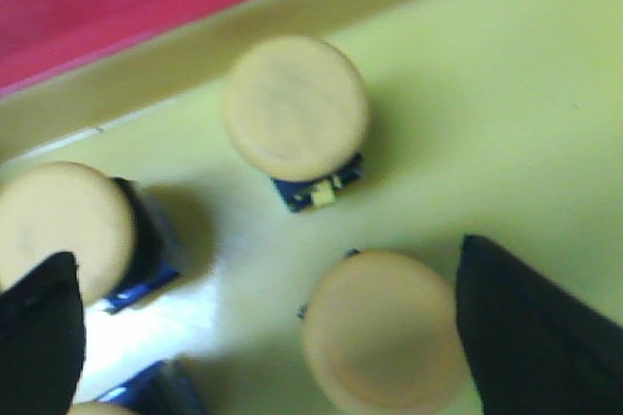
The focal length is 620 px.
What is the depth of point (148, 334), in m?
0.221
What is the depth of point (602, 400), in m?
0.069
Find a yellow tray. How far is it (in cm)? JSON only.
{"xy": [502, 31], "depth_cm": 23.5}
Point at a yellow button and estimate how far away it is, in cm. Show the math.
Location: (296, 97)
Edges: (296, 36), (296, 181)
Span in pixels = 181 − 36 = 145 px
True span ≈ 3.7 cm
Distance = focal length × true span ÷ span in pixels = 620 × 3.7 ÷ 145 = 15.8 cm
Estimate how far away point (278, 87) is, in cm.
15.8
